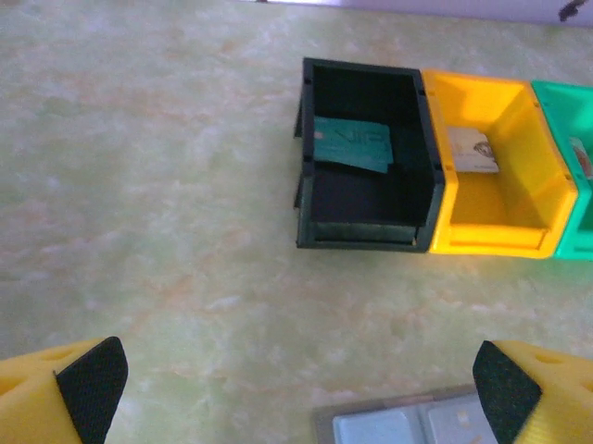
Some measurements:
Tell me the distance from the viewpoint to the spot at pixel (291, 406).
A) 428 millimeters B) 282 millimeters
B) 282 millimeters
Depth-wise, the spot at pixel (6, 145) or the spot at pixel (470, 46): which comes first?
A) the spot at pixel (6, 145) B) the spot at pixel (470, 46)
A) the spot at pixel (6, 145)
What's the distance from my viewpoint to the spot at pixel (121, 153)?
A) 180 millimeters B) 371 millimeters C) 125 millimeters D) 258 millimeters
B) 371 millimeters
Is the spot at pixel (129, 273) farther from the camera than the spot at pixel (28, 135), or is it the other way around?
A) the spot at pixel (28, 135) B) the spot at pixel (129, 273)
A) the spot at pixel (28, 135)
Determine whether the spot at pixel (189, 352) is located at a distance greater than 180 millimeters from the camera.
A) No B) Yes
B) Yes
